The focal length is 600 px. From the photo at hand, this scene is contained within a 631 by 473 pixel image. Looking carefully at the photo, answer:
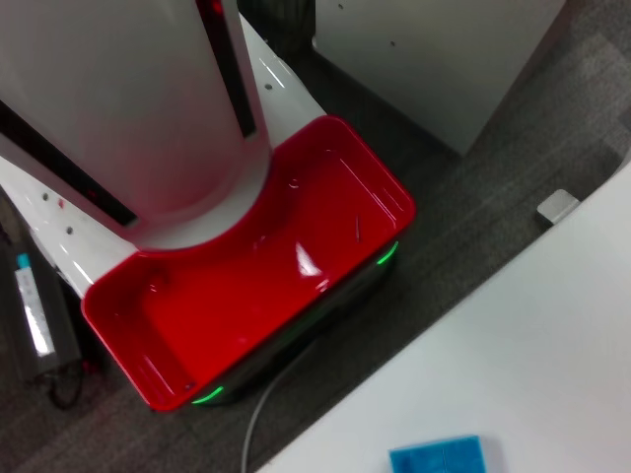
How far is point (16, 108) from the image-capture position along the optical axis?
37.9cm

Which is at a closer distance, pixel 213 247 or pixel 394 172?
pixel 213 247

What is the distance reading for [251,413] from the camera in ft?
2.956

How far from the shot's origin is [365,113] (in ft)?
3.351

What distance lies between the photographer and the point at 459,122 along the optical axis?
908 mm

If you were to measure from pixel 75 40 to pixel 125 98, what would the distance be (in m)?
0.065

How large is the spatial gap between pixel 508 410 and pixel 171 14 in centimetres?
32.0

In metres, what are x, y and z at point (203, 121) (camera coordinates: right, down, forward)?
(-0.101, -0.101, 0.511)

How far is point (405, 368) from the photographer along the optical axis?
0.220 metres

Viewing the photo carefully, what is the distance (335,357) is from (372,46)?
0.475 metres

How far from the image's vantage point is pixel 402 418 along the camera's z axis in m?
0.215

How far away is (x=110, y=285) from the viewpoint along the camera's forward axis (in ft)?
2.094

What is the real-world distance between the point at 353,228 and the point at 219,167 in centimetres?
20.2

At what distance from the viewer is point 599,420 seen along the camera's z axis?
21.4 centimetres

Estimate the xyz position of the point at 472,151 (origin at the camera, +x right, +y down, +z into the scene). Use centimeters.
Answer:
(25.2, -14.8, 99.9)

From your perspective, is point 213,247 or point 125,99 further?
point 213,247

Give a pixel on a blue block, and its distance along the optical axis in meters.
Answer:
(439, 456), 0.207 meters

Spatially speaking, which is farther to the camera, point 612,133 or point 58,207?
point 612,133
